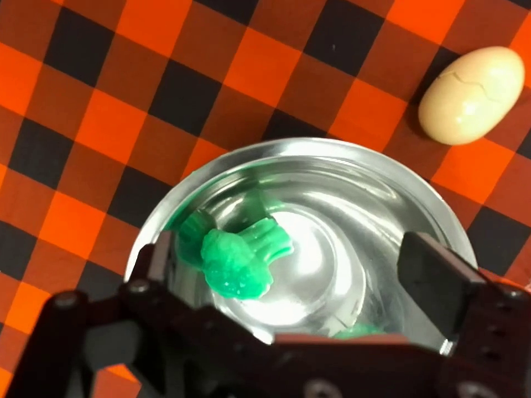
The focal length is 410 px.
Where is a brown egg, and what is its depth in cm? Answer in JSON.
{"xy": [472, 95], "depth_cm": 23.9}
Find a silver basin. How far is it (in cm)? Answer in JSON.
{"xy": [309, 146], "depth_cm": 21.0}
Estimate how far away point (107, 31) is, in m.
0.28
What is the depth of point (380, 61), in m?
0.27
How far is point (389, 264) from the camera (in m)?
0.27
